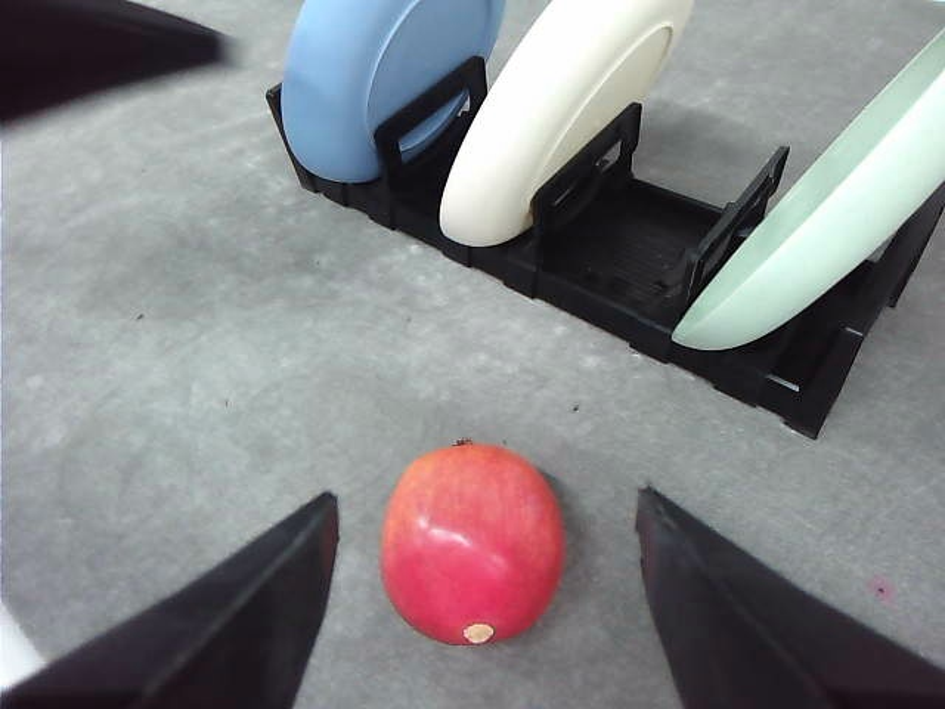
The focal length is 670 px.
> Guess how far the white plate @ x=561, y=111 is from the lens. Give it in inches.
The depth is 12.0in.
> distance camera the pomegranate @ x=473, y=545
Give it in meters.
The depth is 0.246m.
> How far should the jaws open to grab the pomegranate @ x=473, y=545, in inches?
Close to 2.9in.
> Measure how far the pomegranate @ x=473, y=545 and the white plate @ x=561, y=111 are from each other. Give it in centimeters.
19.4cm
